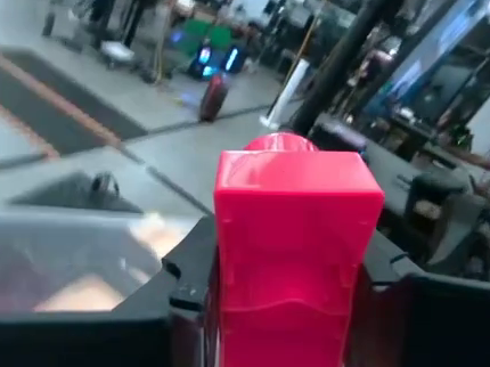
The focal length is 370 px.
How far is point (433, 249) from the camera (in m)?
0.297
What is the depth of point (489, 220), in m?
0.302
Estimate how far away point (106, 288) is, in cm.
37.0
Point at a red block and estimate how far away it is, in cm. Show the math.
Pixel: (297, 258)
Opposite edges: (218, 257), (362, 257)
Span in the image = 362 − 218 = 144 px
Physical span ≈ 3.2 cm
Distance from the camera = focal length × physical span / span in the image = 370 × 3.2 / 144 = 8.2 cm
